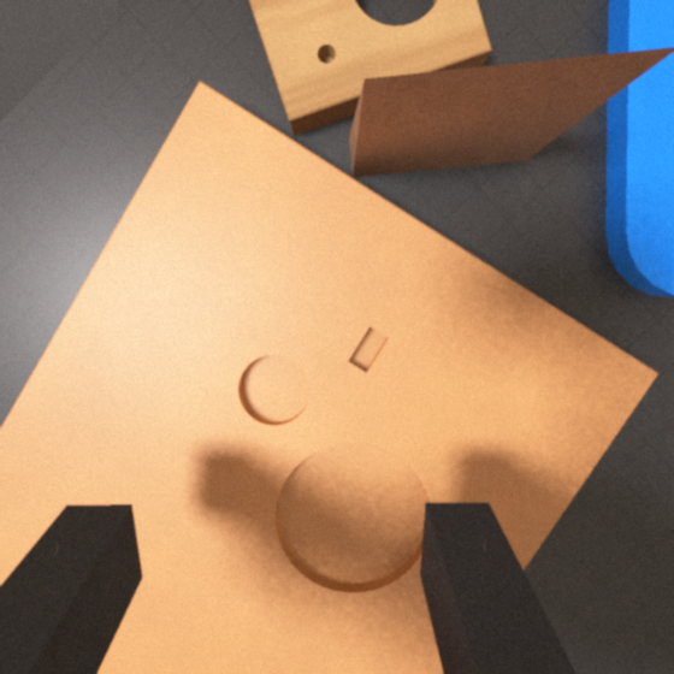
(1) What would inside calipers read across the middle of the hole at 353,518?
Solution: 5 centimeters
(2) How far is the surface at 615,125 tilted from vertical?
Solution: 0°
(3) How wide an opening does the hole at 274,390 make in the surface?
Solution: 2 centimeters
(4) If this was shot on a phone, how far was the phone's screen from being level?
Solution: 5°
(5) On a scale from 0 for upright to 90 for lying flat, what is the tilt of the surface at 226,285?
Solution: 90°
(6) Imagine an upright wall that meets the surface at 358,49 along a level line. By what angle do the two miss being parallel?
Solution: 90°
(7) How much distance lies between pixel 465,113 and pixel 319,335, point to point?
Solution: 7 centimeters
